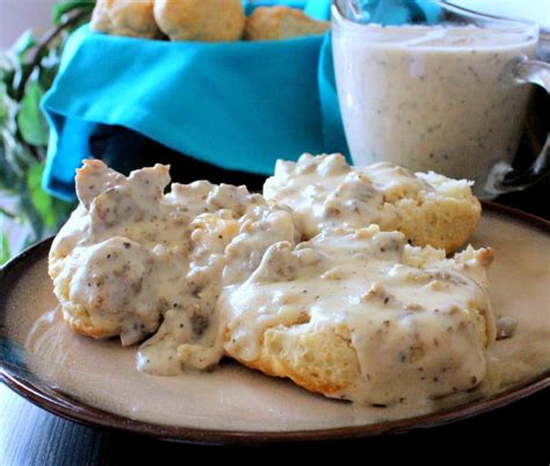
What's the camera's distance to the biscuit at pixel 364,318 in inches? Answer: Relative to the camera, the biscuit at pixel 364,318 sits at a depth of 15.5 inches.
Let me know the length of the biscuit at pixel 364,318. [inches] Answer: End to end, the biscuit at pixel 364,318 spans about 3.1 inches.
